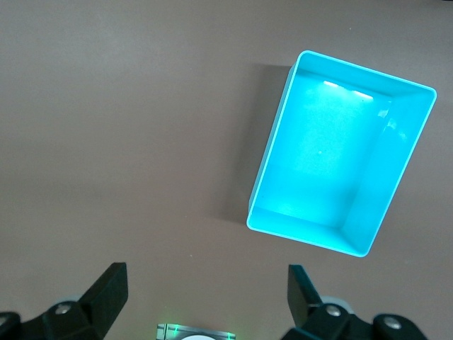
To fit around the turquoise bin, the fingers should spread 9 in.
Along the camera's viewing axis, the turquoise bin is 22 in out.
